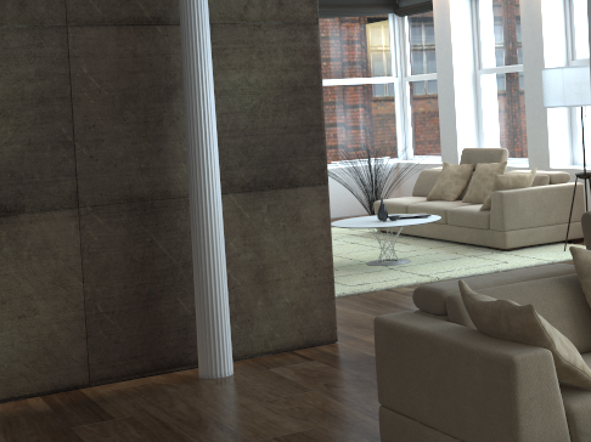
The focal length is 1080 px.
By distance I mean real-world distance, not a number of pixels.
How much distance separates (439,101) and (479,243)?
3562 mm

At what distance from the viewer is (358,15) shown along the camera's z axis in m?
14.6

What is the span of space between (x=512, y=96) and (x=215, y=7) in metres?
7.04

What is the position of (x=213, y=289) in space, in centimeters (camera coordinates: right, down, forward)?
(-45, 38, 615)

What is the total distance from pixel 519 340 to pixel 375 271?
566cm

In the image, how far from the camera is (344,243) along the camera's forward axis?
38.0ft

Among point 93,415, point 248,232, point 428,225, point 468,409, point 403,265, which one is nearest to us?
point 468,409

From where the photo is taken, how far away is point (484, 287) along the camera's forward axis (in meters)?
4.51

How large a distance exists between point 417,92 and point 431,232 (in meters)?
3.89

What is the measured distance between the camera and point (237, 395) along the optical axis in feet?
19.0

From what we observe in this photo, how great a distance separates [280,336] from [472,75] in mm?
7476

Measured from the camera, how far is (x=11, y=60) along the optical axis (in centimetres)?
592

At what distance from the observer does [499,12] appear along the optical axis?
12.8 meters

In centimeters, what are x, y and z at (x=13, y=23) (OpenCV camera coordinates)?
(-150, -107, 591)

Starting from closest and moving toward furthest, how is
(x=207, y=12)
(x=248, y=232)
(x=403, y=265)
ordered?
(x=207, y=12) < (x=248, y=232) < (x=403, y=265)

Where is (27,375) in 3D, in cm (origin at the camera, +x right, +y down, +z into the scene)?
(-143, 82, 608)

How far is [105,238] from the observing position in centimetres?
620

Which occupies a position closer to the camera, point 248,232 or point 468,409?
point 468,409

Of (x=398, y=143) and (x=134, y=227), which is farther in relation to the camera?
(x=398, y=143)

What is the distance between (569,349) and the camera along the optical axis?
12.8ft

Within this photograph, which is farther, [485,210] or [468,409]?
[485,210]

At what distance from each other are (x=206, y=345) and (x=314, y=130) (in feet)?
4.84

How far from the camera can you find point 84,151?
611 cm
